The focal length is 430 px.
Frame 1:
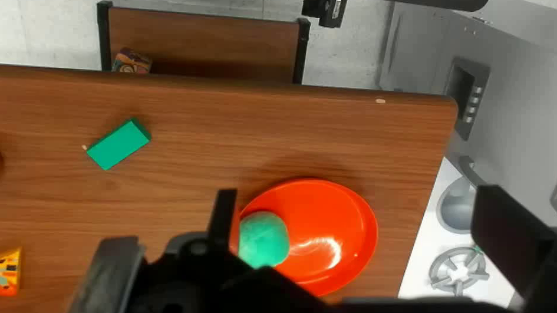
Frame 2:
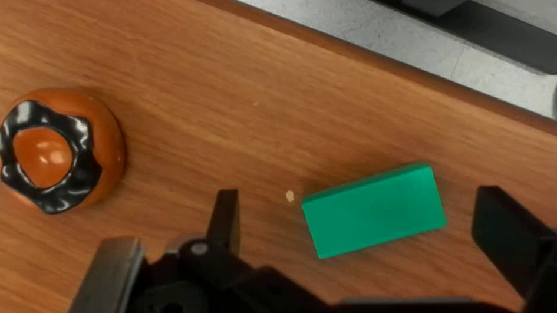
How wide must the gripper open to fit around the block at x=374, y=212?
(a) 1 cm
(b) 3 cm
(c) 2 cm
b
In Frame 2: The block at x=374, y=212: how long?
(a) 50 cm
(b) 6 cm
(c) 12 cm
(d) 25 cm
b
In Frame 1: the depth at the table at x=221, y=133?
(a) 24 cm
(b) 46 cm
b
